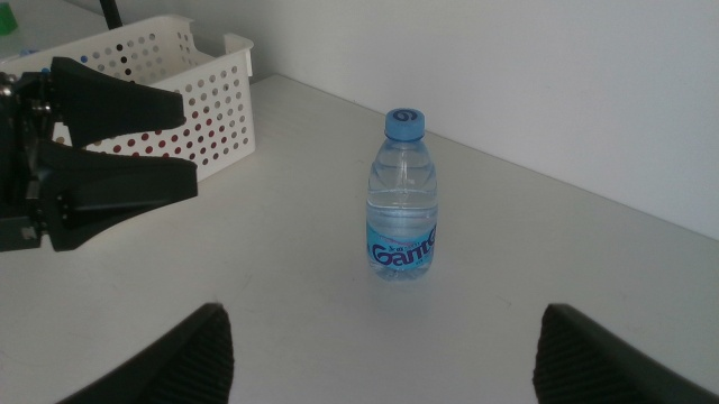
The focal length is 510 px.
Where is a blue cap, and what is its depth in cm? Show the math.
Pixel: (402, 121)
Edge pixels: (385, 125), (424, 125)
Size in the image = 424 - 385 = 39 px
Physical size ≈ 3.0 cm
Distance = focal length · physical size / size in the image = 510 · 3.0 / 39 = 39.2 cm
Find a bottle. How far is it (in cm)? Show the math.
Pixel: (402, 178)
Edge pixels: (369, 194), (436, 194)
Size in the image = 436 - 369 = 67 px
Physical size ≈ 5.9 cm
Distance = focal length · physical size / size in the image = 510 · 5.9 / 67 = 44.9 cm
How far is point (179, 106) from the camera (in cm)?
32.6
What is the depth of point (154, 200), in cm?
26.5
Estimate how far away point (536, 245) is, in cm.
52.6
